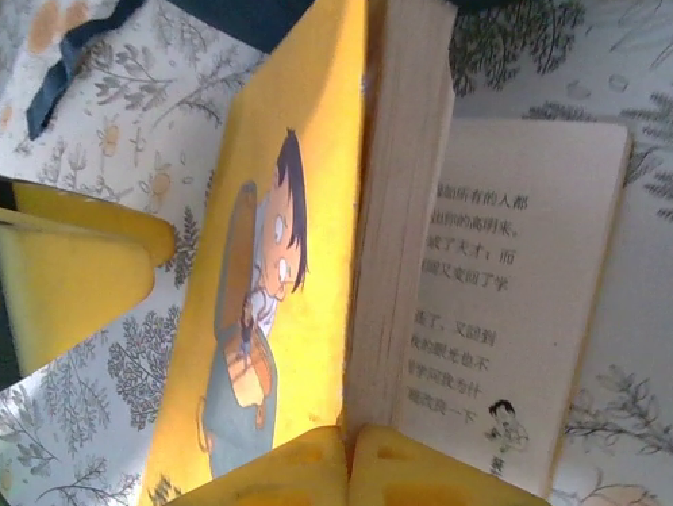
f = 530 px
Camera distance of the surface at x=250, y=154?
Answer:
16.4cm
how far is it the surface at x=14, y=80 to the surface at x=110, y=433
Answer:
26.8cm
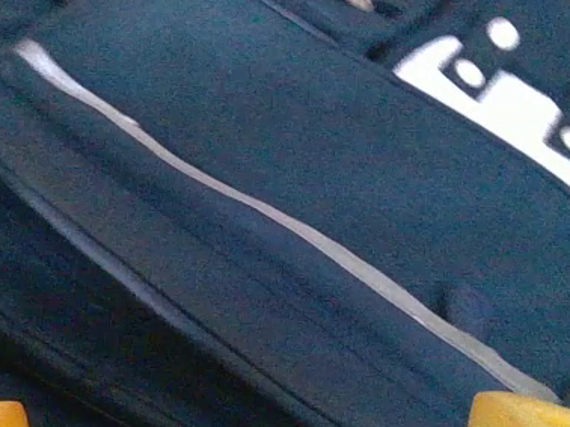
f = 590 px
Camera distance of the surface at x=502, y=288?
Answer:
21.0cm
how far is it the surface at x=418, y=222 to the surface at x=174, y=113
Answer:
10.0cm
